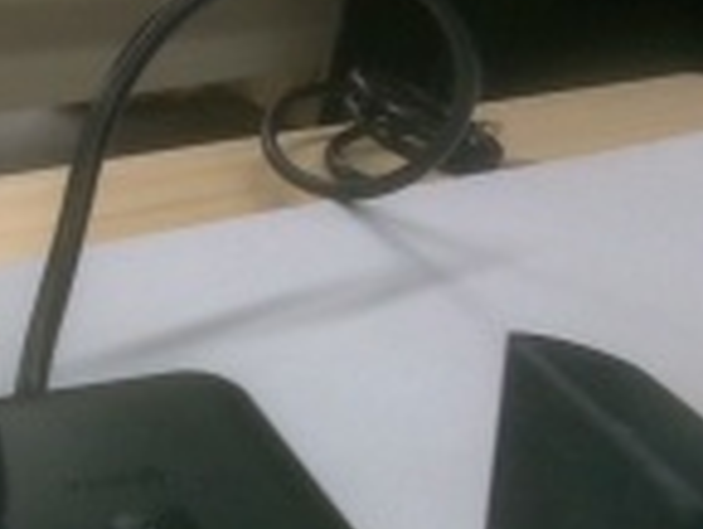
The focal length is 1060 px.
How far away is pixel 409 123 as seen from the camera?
45.5 cm

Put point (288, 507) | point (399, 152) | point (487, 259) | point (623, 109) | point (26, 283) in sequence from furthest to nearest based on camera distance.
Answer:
point (623, 109) → point (399, 152) → point (487, 259) → point (26, 283) → point (288, 507)

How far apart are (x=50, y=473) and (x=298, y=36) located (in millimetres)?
1697

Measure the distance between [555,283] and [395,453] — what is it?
0.394 ft

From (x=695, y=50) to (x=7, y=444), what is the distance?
3.932 ft

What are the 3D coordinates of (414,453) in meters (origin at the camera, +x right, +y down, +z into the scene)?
(0.015, 0.047, 0.268)

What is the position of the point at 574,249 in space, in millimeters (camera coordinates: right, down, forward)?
(75, -4, 391)

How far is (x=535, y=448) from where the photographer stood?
9.8 centimetres

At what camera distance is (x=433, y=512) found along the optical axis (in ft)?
0.818

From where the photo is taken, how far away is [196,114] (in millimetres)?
1804

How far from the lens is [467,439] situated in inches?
10.91

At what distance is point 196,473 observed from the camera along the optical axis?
0.511 feet

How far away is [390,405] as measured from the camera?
285 mm

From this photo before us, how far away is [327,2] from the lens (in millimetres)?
1809

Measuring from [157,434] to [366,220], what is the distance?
0.227 m

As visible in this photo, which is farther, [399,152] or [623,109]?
[623,109]

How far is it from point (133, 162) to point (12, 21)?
1.128 m

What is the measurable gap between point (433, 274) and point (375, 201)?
0.176 feet

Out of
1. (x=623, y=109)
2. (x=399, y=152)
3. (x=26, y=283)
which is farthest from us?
(x=623, y=109)

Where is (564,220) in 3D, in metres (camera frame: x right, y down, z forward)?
(0.076, -0.015, 0.413)

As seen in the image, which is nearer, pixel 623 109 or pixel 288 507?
pixel 288 507

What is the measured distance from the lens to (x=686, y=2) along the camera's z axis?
125.7cm
